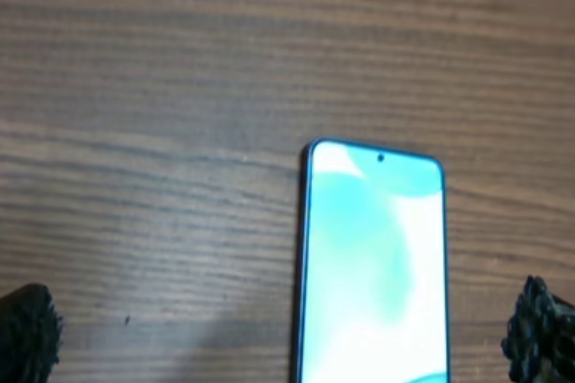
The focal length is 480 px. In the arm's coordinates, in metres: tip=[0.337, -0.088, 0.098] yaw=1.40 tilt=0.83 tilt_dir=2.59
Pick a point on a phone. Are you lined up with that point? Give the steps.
Phone: pixel (371, 290)
Spot straight below the gripper: (184, 302)
Error right in the image ≈ 0.081 m
Error up in the image ≈ 0.006 m
Image right, in the arm's axes = (cos(yaw), sin(yaw)) = (cos(1.40), sin(1.40)) = (0.170, 0.985)
Image up, in the arm's axes = (-sin(yaw), cos(yaw)) = (-0.985, 0.170)
Move = error right · image right + error up · image up = 0.081 · (0.170, 0.985) + 0.006 · (-0.985, 0.170) = (0.008, 0.081) m
Target = tip + move = (0.337, -0.088) + (0.008, 0.081) = (0.345, -0.007) m
Length of the move = √(0.008² + 0.081²) = 0.081 m
Lined up (within 0.02 m)? 0.081 ≥ 0.02, so no
